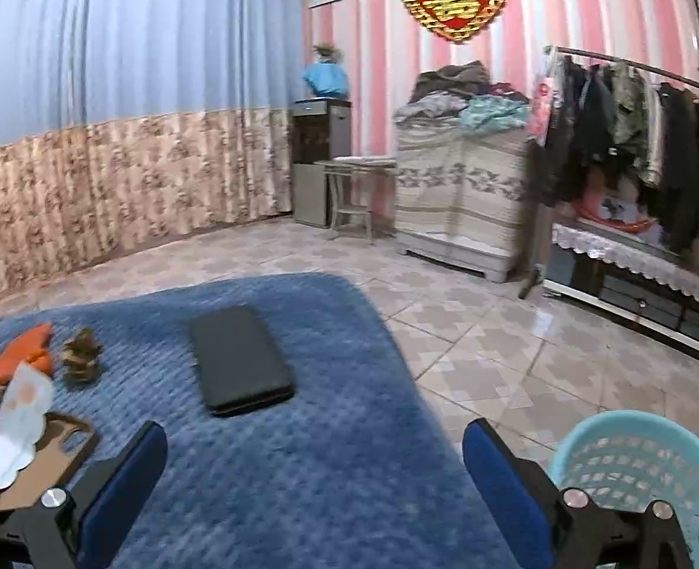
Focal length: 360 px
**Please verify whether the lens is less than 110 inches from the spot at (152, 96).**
Yep.

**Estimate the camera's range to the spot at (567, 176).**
146.9 centimetres.

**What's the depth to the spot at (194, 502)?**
18.9 centimetres.

